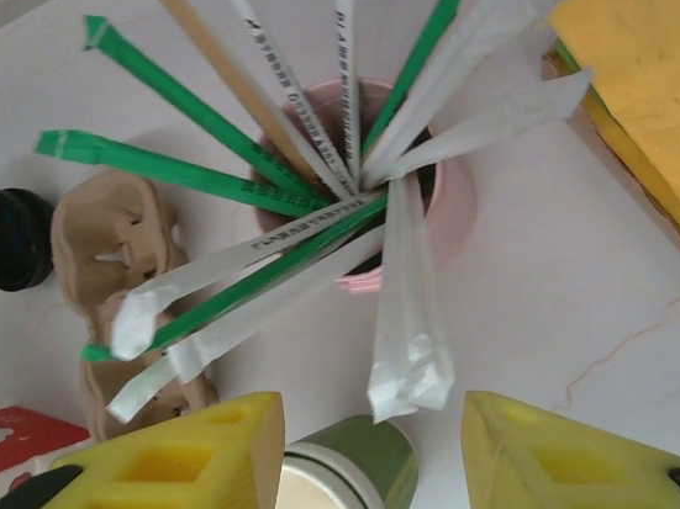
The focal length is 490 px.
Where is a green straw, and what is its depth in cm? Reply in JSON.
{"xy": [70, 144], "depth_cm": 18.6}
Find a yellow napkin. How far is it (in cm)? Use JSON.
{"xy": [667, 27], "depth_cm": 22.9}
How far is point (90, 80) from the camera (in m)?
0.436
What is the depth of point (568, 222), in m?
0.290
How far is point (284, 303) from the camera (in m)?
0.186
